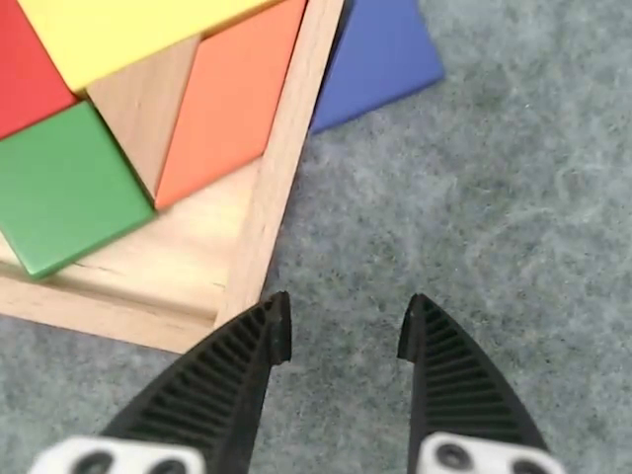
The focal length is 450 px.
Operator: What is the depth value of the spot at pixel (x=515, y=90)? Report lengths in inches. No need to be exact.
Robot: I'd estimate 6in.
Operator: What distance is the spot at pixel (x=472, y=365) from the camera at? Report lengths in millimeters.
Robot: It's about 97mm away.
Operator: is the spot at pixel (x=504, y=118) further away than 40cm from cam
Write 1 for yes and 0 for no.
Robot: 0
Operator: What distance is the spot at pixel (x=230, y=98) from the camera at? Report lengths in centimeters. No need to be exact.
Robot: Looks like 13cm.
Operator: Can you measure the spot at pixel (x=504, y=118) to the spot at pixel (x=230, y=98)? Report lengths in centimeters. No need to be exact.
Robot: It comes to 9cm.
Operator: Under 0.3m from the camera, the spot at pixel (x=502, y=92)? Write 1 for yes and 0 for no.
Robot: 1
